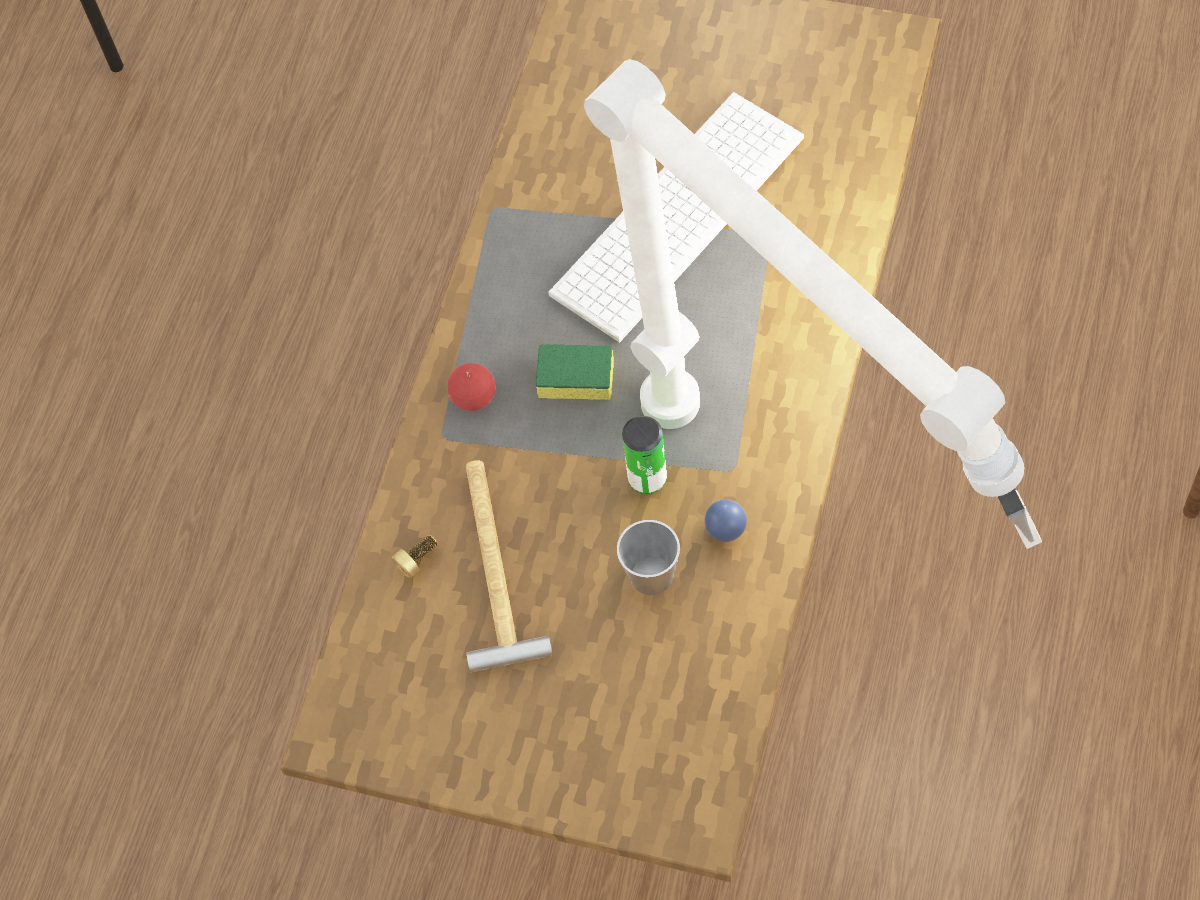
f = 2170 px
The estimated distance from the cup @ (649, 555) to pixel (1170, 58) is one hundred ninety-six centimetres.
Along the camera's viewing axis, the keyboard @ (686, 217) is three hundred fourteen centimetres out.
Measured from the camera, the can @ (644, 454) is two hundred eighty-five centimetres away.
From where the picture was taken, the bolt @ (413, 556) is about two hundred ninety-one centimetres away.
Of pixel (99, 590) and the cup @ (649, 555), the one sitting further away is pixel (99, 590).
In camera coordinates, pixel (1091, 747) has a depth of three hundred sixty-four centimetres.
The picture puts pixel (396, 459) at a depth of three hundred one centimetres.
distance from the bolt @ (413, 556) to the can @ (644, 454) is roughly thirty-four centimetres
